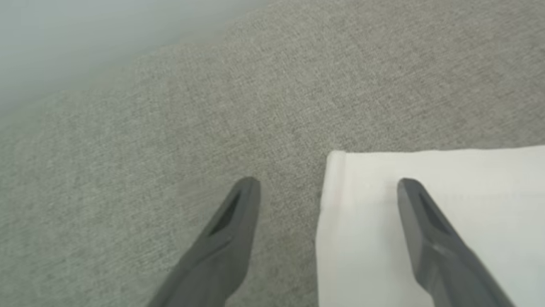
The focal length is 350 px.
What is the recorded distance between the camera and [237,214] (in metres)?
0.09

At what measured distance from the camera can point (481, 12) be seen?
150 mm

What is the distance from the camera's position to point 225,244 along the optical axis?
0.272 feet

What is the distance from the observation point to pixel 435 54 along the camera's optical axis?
139mm

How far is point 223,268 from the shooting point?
81mm

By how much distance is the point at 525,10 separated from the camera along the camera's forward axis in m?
0.15

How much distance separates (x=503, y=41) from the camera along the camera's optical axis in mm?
138

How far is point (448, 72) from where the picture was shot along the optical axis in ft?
0.43

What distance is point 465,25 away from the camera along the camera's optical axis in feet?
0.48

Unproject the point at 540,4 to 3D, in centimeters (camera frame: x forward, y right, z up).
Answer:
(14.8, 12.6, 7.1)
